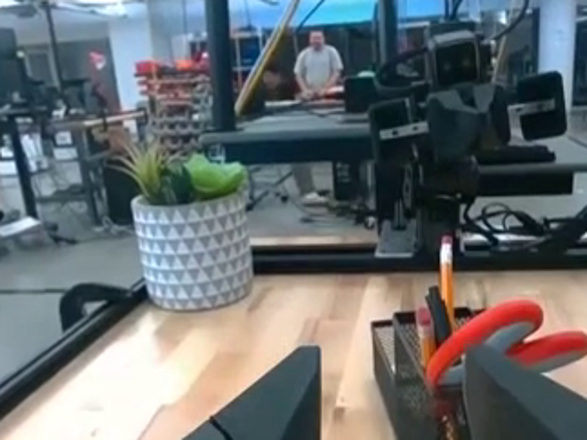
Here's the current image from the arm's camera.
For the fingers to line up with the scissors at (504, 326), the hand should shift 6.6 centimeters right.
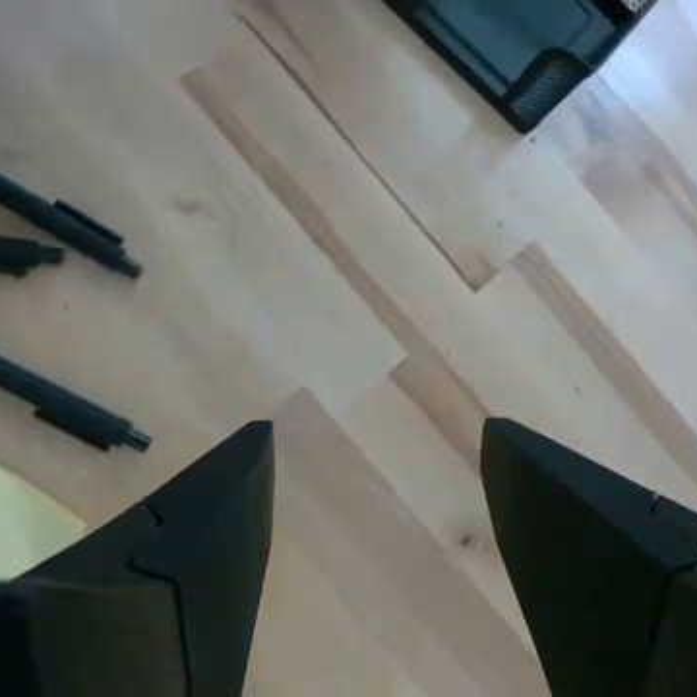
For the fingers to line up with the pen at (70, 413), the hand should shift 10.7 centimeters left.
